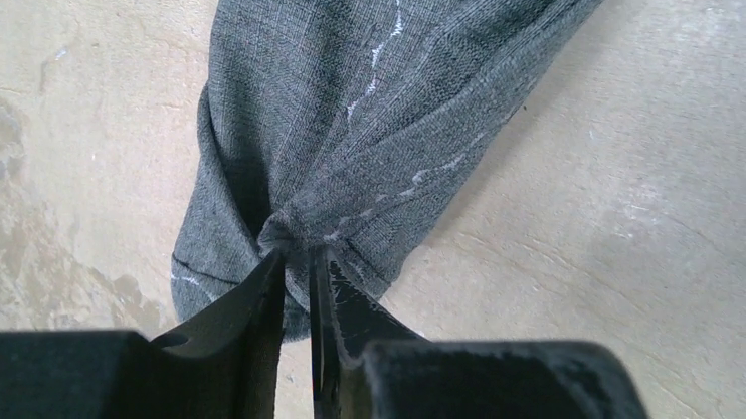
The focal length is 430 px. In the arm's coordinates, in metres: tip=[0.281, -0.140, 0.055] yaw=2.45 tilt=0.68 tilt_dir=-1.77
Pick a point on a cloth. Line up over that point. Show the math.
Cloth: pixel (389, 39)
Going straight down, the gripper lands at: (323, 236)
Offset right in the image ≈ 0.019 m
Offset up in the image ≈ 0.073 m
Image right, in the arm's axes = (cos(yaw), sin(yaw)) = (cos(2.45), sin(2.45)) = (-0.770, 0.638)
Image up, in the arm's axes = (-sin(yaw), cos(yaw)) = (-0.638, -0.770)
Move = offset right * image right + offset up * image up = 0.019 * (-0.770, 0.638) + 0.073 * (-0.638, -0.770) = (-0.061, -0.044) m
Goal = tip + move = (0.281, -0.140) + (-0.061, -0.044) = (0.220, -0.184) m
Distance to move = sqrt((-0.061)^2 + (-0.044)^2) = 0.075 m
Lined up already (within 0.02 m)? 0.075 >= 0.02, so no
